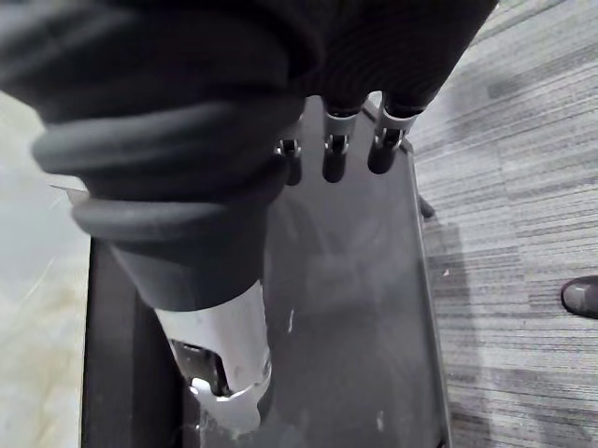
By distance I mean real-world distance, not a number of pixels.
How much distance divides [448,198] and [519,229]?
140 mm

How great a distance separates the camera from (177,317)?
6.1 centimetres

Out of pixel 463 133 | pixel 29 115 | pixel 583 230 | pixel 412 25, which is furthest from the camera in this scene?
pixel 463 133

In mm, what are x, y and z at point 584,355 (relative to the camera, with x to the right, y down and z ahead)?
(480, 198, 457)

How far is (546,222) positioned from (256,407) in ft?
2.073

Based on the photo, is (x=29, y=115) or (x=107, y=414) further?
(x=29, y=115)

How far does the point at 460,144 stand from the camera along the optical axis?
616mm

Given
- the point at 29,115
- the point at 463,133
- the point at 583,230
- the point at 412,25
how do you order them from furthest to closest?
the point at 463,133 > the point at 583,230 > the point at 29,115 > the point at 412,25

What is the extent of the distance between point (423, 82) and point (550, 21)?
74.7cm

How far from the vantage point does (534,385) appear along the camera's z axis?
496mm

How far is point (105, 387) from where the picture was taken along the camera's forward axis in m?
0.069

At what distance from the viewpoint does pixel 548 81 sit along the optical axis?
20.76 inches

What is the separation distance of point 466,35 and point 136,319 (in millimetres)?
127

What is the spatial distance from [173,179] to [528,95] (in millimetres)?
738

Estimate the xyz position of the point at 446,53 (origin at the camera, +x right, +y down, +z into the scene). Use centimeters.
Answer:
(3.8, -4.5, 7.0)

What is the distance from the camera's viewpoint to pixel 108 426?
0.221 feet

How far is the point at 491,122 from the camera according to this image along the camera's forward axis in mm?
581

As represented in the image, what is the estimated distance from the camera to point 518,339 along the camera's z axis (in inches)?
20.39

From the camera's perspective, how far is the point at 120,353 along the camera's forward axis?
7.5 centimetres

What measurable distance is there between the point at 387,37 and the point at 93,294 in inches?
4.55

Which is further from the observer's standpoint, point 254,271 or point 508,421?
point 508,421

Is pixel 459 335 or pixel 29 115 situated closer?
pixel 29 115

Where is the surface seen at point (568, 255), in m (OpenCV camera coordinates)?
(0.473, 0.035, 0.483)
